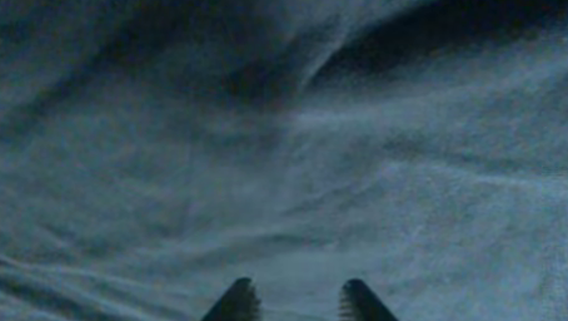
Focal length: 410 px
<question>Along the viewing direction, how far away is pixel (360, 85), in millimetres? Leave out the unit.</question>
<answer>112</answer>
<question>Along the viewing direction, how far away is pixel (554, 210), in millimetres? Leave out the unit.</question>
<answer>115</answer>
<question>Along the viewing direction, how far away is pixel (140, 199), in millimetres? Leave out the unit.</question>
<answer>167</answer>
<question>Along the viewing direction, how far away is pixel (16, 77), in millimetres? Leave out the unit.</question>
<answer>152</answer>
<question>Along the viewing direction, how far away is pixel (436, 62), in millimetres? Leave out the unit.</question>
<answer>103</answer>
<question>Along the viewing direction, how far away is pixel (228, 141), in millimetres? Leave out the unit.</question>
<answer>137</answer>
